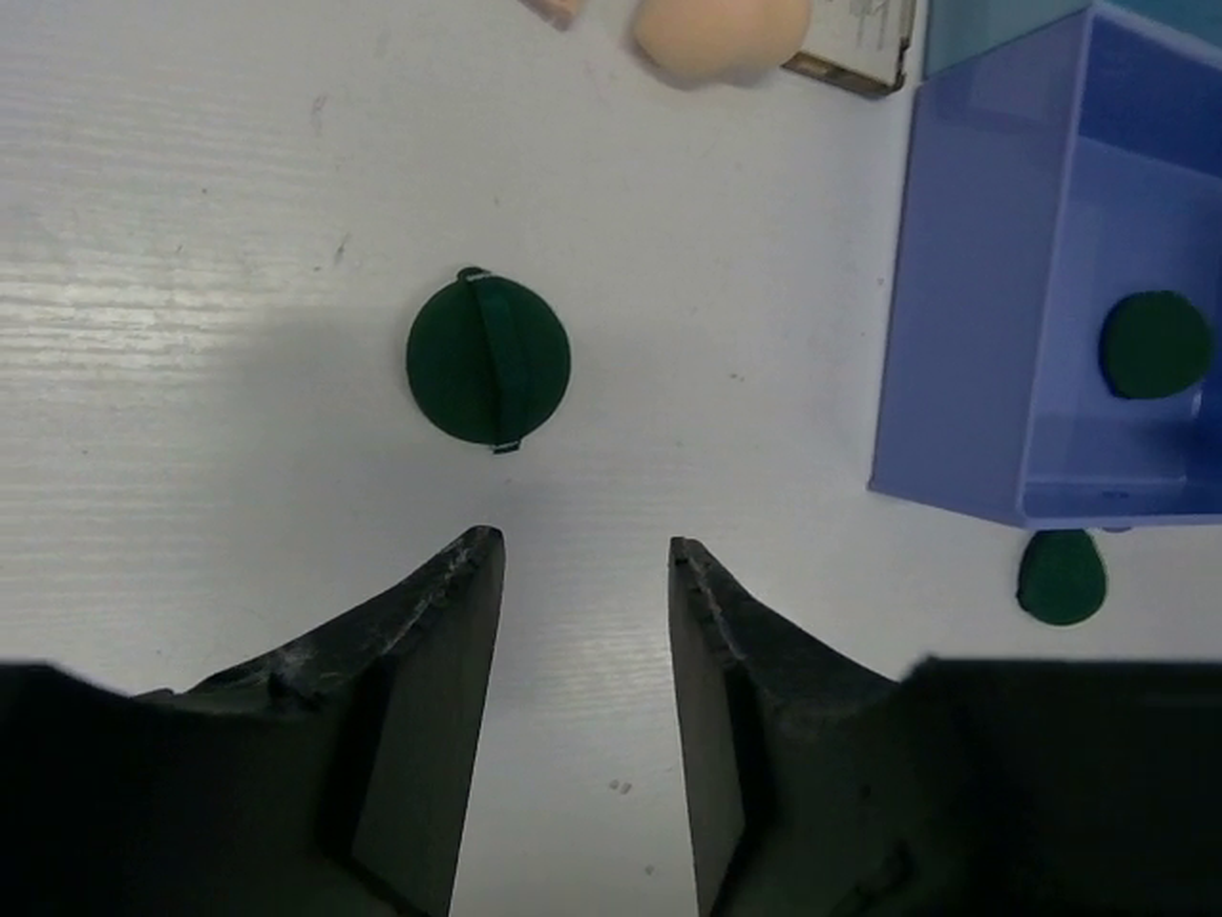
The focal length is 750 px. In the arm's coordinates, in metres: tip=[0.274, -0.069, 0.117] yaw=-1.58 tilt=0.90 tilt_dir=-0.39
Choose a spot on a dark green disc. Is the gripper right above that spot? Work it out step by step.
Dark green disc: pixel (489, 362)
Going straight down, the gripper lands at: (456, 495)
Gap right in the picture ~ 0.008 m
Gap up in the picture ~ 0.042 m
Picture right, in the arm's axes = (cos(yaw), sin(yaw)) = (cos(-1.58), sin(-1.58)) = (-0.009, -1.000)
Picture up, in the arm's axes = (-sin(yaw), cos(yaw)) = (1.000, -0.009)
Move = gap right * picture right + gap up * picture up = 0.008 * (-0.009, -1.000) + 0.042 * (1.000, -0.009) = (0.042, -0.008) m
New position = tip + move = (0.274, -0.069) + (0.042, -0.008) = (0.316, -0.077) m
Length of the move = sqrt(0.042**2 + (-0.008)**2) = 0.043 m
Lined up (within 0.02 m)? 0.043 >= 0.02, so no
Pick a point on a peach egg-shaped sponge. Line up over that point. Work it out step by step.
Peach egg-shaped sponge: pixel (697, 39)
Going straight down, the gripper lands at: (456, 495)
Gap right in the picture ~ 0.068 m
Gap up in the picture ~ 0.144 m
Picture right, in the arm's axes = (cos(yaw), sin(yaw)) = (cos(-1.58), sin(-1.58)) = (-0.009, -1.000)
Picture up, in the arm's axes = (-sin(yaw), cos(yaw)) = (1.000, -0.009)
Move = gap right * picture right + gap up * picture up = 0.068 * (-0.009, -1.000) + 0.144 * (1.000, -0.009) = (0.143, -0.069) m
New position = tip + move = (0.274, -0.069) + (0.143, -0.069) = (0.417, -0.138) m
Length of the move = sqrt(0.143**2 + (-0.069)**2) = 0.159 m
Already lined up (within 0.02 m)? 0.159 >= 0.02, so no
